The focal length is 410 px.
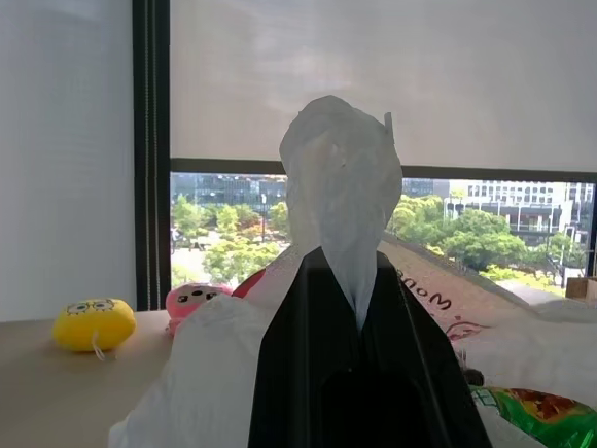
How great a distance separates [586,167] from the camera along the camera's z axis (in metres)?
0.948

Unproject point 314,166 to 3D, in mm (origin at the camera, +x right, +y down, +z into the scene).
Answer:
(4, -15, 107)

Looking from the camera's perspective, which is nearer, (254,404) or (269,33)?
(254,404)

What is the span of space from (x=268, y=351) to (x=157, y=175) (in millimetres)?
808

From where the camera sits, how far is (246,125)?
84.5 cm

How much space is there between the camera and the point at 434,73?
0.874 metres

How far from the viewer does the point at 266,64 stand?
82.7 cm

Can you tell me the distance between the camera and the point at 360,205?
0.085 metres

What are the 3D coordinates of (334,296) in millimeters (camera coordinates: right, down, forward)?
(6, 12, 70)

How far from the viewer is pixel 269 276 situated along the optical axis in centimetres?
13.2

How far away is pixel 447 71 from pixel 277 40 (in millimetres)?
368

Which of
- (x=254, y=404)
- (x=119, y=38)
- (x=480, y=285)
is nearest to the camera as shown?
(x=254, y=404)

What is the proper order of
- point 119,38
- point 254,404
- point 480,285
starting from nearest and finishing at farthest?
point 254,404
point 480,285
point 119,38

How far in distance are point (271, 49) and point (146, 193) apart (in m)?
0.382

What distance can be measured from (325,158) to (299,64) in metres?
0.796

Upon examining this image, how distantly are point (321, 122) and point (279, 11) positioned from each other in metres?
0.803

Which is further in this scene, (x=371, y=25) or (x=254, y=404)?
(x=371, y=25)

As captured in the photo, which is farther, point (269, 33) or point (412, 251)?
point (269, 33)

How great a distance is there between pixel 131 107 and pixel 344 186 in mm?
824

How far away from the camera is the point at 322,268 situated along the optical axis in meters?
0.075

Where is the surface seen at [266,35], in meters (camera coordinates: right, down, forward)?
(-0.065, -0.378, 0.817)

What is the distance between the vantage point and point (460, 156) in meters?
0.924

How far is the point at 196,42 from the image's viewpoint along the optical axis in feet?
2.625
